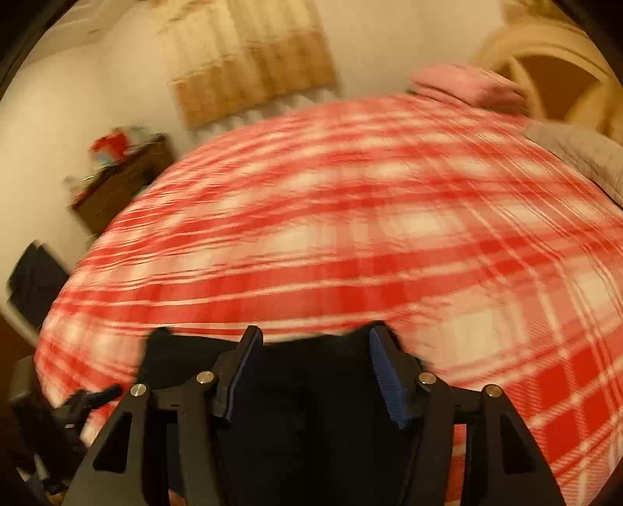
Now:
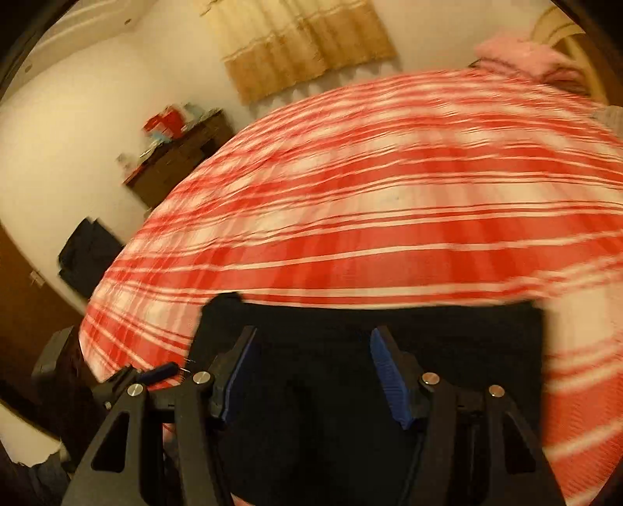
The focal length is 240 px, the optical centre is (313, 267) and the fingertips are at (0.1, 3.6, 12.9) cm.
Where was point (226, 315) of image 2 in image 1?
[170, 345]
